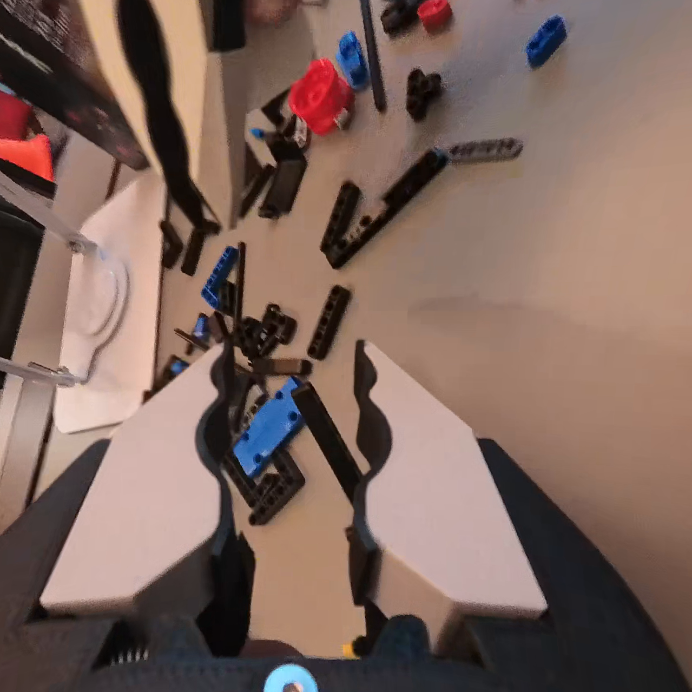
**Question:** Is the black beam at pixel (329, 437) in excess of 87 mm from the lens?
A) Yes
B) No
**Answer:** A)

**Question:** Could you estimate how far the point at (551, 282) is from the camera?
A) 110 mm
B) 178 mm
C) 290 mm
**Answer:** B)

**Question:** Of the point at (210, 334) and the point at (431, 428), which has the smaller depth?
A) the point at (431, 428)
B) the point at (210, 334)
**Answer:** A)

